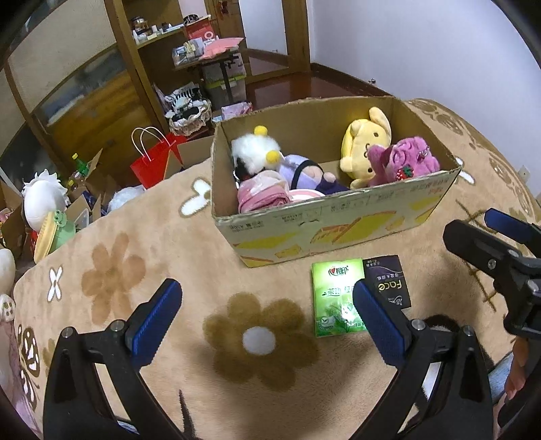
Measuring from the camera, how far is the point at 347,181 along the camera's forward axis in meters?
0.28

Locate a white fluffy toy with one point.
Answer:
(254, 152)

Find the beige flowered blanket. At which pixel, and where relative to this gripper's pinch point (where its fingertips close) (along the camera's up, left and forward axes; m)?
[162, 244], offset (0.002, 0.149, 0.138)

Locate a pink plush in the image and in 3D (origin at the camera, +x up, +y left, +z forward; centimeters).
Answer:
(405, 162), at (5.0, -11.9, 14.6)

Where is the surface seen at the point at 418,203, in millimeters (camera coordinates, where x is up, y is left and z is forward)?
(18, -155, 174)

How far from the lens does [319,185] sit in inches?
8.76

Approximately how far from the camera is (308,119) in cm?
23.4

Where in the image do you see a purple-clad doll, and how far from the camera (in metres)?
[300, 171], 0.220 metres

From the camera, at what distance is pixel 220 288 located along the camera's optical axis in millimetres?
228

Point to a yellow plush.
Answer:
(363, 145)

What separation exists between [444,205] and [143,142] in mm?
1395

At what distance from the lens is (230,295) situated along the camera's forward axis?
0.730 ft

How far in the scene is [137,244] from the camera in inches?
10.68

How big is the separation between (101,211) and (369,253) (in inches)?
37.93

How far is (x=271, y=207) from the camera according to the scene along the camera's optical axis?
0.472ft

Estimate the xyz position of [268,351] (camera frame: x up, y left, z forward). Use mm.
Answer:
(-133, -1, 183)

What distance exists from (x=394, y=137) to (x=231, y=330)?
1.079ft

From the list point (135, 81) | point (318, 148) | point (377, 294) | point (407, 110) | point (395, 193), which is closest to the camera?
point (377, 294)

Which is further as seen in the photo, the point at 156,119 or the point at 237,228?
the point at 156,119

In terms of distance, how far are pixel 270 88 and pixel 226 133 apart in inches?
65.85

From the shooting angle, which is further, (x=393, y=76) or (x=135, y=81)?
(x=393, y=76)

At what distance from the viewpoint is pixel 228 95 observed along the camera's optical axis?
1.06 meters
